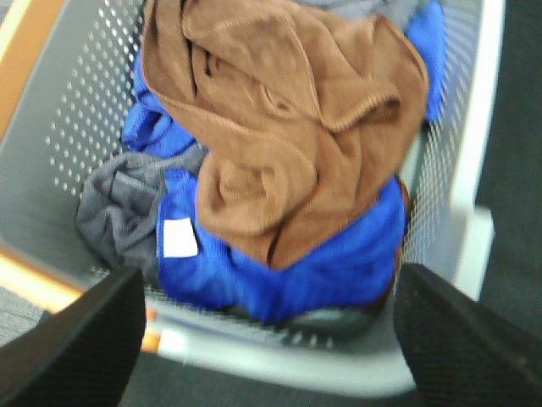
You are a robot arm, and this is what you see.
distance from camera to the point at [166, 237] in cm?
about 31.2 centimetres
From the camera's point of view, which is nearer: the point at [26, 370] or the point at [448, 365]?
the point at [26, 370]
which is nearer, the point at [139, 349] or the point at [135, 61]
the point at [139, 349]
distance from camera to the point at [119, 171] in cm?
about 34.4 centimetres
please estimate depth for the point at [446, 78]
Give it in cm.
about 32.2 centimetres
